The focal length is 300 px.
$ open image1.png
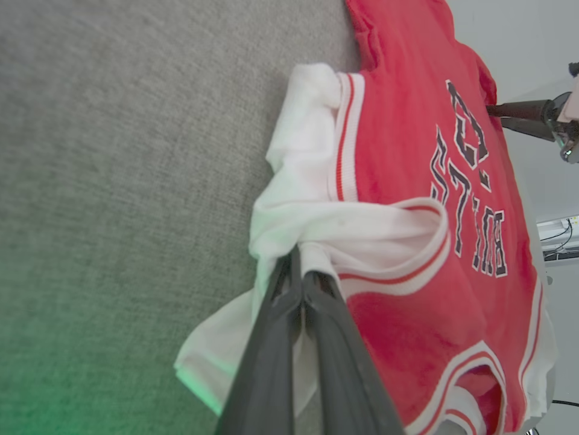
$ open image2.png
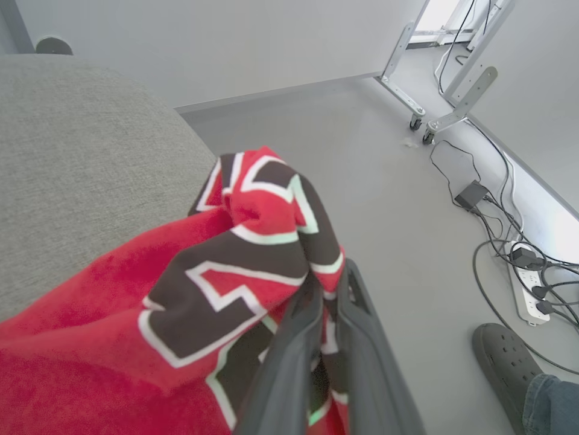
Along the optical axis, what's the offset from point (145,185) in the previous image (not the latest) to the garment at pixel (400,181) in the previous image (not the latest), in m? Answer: 0.053 meters
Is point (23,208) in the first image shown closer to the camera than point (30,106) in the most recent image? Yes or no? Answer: yes
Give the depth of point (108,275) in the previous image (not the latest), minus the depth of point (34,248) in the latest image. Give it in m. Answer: -0.119 meters
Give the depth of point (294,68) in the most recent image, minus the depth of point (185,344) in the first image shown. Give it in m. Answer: 0.598 meters
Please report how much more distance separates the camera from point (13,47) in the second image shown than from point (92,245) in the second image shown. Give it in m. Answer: 0.185 meters
